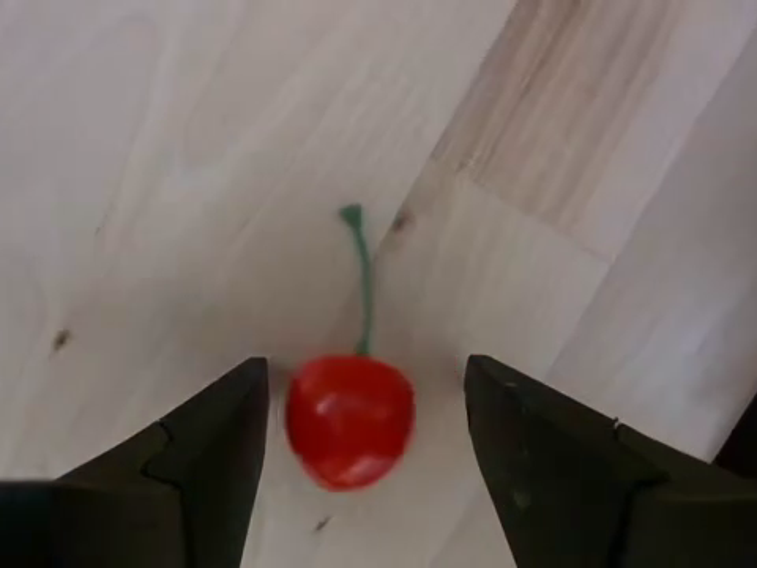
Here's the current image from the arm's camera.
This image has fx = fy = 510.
Question: What's the sideways correction so the jaws line up with the green stem located at [368, 286]?
Answer: 0.3 centimeters to the right.

Question: Along the approach direction, how far must the gripper still advance to reach the green stem located at [368, 286]?
Answer: 0.6 centimeters.

Question: Depth reading at the red cherry located at [347, 418]?
Answer: 9.5 centimeters.

